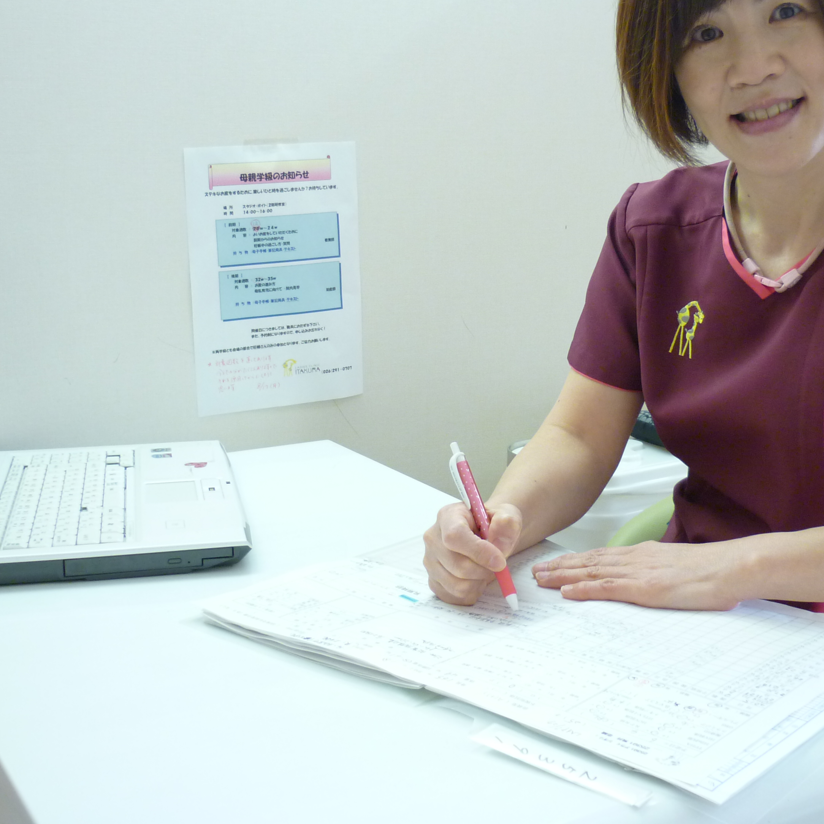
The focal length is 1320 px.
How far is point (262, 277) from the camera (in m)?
1.51
